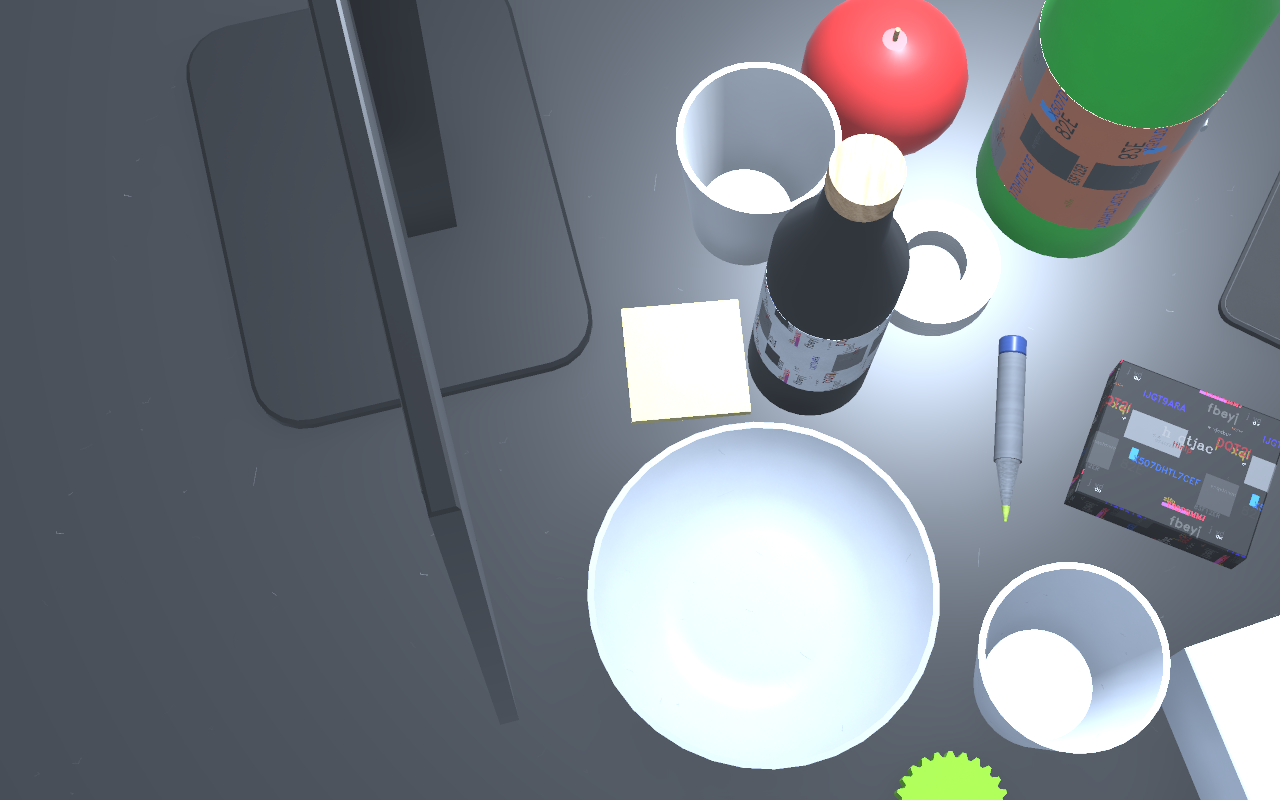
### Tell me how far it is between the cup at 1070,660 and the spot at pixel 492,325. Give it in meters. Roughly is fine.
0.32

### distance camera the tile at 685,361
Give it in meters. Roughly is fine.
0.98

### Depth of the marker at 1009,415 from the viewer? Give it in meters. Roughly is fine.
0.97

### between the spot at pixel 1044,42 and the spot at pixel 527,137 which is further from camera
spot at pixel 527,137

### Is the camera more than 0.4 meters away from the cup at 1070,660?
Yes

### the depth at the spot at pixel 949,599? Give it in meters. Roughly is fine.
0.96

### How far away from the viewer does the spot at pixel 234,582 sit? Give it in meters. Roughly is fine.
0.95

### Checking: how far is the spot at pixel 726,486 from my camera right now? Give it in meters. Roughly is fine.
0.96

